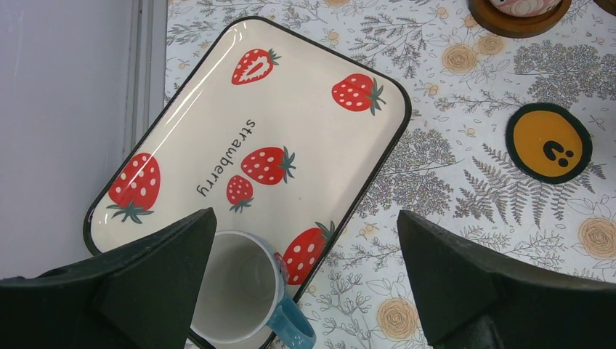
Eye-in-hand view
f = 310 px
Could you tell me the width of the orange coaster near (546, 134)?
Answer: 8.8 centimeters
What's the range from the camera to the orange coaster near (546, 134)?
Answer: 33.5 centimeters
